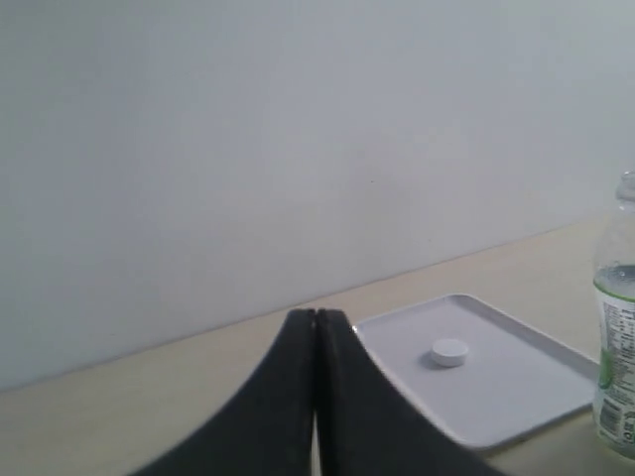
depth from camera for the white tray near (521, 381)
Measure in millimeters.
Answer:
about 509 millimeters
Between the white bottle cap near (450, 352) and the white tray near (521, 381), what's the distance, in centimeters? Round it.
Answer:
about 8 centimeters
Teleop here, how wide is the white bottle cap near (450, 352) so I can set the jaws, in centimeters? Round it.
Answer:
about 4 centimeters
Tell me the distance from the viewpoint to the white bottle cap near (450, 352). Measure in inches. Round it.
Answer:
about 22 inches
